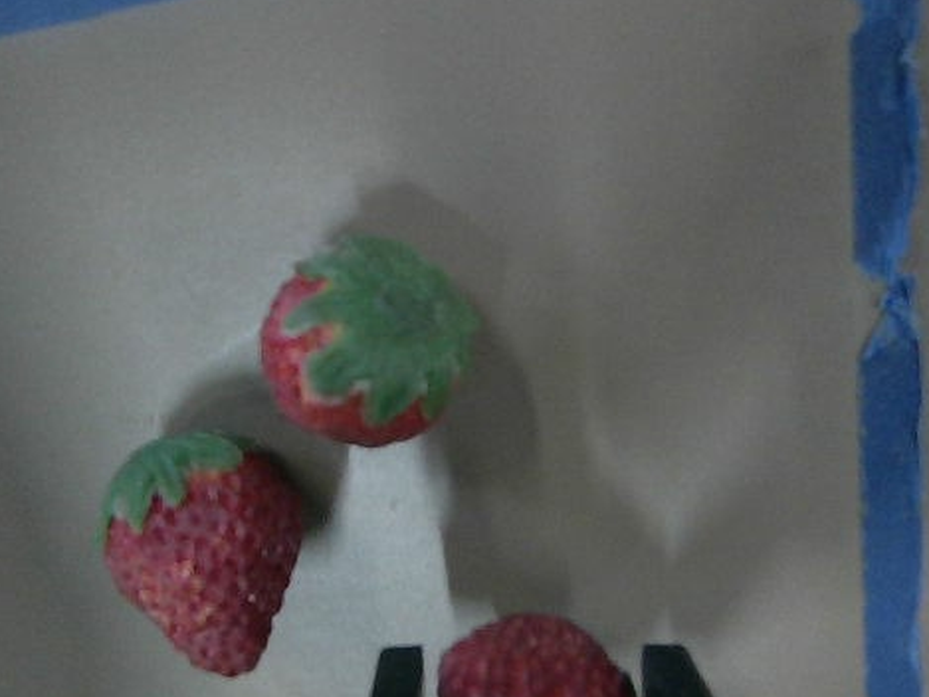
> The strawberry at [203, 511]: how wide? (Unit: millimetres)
Maybe 31 millimetres.
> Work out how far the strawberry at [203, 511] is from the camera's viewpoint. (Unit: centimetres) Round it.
Roughly 14 centimetres.
